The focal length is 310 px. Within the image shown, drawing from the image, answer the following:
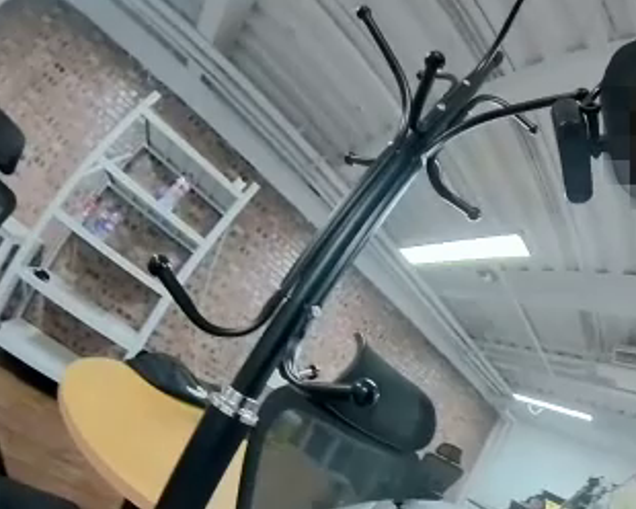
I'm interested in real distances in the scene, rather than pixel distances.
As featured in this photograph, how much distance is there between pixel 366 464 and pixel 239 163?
9.330 feet

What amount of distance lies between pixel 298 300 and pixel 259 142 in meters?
2.96

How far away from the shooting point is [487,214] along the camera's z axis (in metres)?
2.58

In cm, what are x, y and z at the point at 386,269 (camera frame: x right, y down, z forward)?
(81.4, 16.8, 367.7)

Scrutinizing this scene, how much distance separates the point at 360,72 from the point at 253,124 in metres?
1.03

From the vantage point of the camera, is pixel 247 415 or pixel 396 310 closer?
pixel 247 415

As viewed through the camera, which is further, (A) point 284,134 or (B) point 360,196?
(A) point 284,134

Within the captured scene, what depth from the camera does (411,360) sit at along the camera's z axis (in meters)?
3.86

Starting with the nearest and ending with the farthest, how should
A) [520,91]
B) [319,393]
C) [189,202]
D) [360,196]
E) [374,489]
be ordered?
1. [319,393]
2. [360,196]
3. [374,489]
4. [520,91]
5. [189,202]

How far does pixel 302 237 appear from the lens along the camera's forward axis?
317.5 cm

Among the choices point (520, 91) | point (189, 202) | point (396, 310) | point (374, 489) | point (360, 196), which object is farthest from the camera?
point (396, 310)

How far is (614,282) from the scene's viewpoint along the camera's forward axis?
202.6 cm

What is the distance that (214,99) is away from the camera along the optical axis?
2.82 metres

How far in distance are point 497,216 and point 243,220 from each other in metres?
2.26

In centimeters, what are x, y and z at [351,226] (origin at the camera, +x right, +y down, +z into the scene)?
(3.7, -3.1, 35.0)

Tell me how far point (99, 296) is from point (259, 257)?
136.4 centimetres

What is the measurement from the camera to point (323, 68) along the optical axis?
252.6 cm

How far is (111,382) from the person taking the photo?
2.486ft

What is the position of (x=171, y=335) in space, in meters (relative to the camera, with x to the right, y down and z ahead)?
(-1.253, 0.622, 2.518)

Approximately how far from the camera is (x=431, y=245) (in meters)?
2.65

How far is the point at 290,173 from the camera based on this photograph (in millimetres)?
3136

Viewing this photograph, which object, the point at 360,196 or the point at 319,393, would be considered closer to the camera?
the point at 319,393

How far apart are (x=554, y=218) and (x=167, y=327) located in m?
3.31
